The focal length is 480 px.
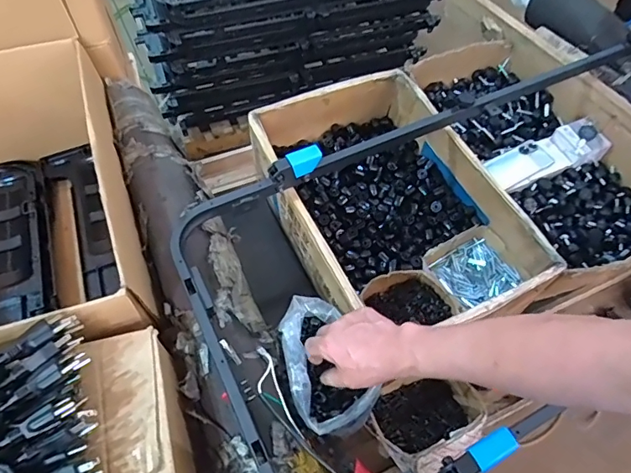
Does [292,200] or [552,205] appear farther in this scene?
[552,205]

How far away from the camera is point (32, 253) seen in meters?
0.875

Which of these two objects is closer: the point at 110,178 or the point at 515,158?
the point at 110,178

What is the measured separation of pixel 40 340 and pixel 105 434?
131 mm

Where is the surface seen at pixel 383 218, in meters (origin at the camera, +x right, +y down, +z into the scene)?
(0.135, -0.036, 0.947)

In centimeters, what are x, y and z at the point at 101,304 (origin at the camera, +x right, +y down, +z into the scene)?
(-25.8, 8.3, 58.2)

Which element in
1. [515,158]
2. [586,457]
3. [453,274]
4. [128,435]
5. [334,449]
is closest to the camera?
[128,435]

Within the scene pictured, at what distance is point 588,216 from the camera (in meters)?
0.929

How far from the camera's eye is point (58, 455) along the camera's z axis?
20.41 inches

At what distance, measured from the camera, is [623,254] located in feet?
2.852

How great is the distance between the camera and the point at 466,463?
20.56 inches

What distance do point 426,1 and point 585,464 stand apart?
65.24 inches

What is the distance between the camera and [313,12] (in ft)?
5.369

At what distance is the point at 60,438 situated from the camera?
492 millimetres

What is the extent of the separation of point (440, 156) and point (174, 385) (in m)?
0.651

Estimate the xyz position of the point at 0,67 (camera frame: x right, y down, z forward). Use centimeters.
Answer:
(-58.8, -31.6, 89.9)

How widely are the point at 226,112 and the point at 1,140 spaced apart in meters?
0.998

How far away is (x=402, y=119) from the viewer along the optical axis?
104.3 cm

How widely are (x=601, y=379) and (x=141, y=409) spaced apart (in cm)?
47.7

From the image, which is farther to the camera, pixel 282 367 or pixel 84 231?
pixel 84 231

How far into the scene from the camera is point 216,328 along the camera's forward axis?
0.654m

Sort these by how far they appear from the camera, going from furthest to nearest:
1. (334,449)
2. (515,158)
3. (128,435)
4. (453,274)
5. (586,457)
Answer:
(586,457), (515,158), (453,274), (334,449), (128,435)

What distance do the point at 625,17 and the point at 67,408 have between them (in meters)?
1.436
